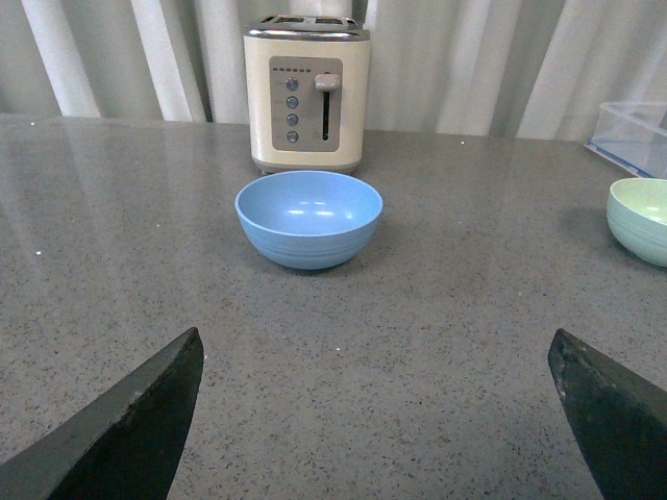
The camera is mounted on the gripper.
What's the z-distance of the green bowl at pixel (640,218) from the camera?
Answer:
38.8 cm.
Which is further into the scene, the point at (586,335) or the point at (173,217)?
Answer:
The point at (173,217).
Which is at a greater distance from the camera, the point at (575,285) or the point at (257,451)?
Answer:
The point at (575,285).
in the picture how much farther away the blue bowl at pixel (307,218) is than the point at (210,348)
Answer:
14.3 cm.
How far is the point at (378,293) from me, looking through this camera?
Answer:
36.4 cm.
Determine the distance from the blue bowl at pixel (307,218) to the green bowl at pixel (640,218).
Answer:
32.1 cm.
